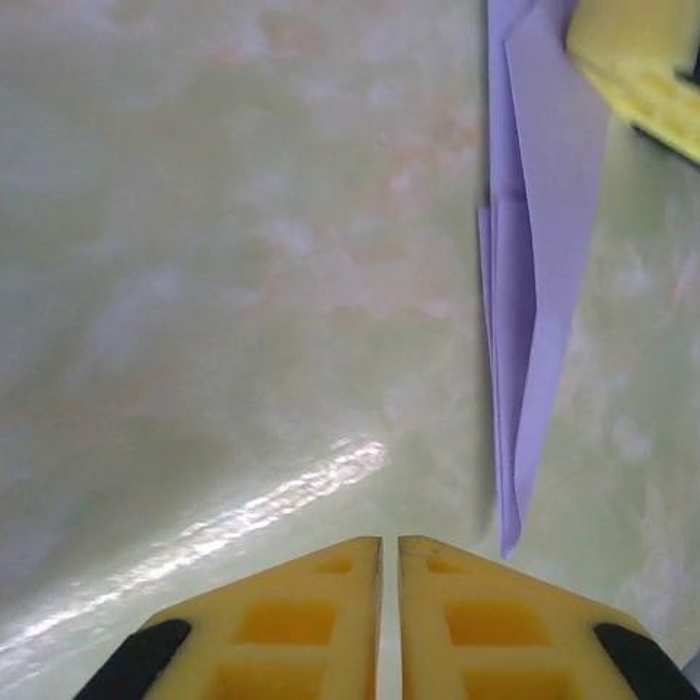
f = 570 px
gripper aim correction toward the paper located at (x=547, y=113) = 1.7 inches to the right, 2.1 inches up
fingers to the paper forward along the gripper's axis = 4.2 inches
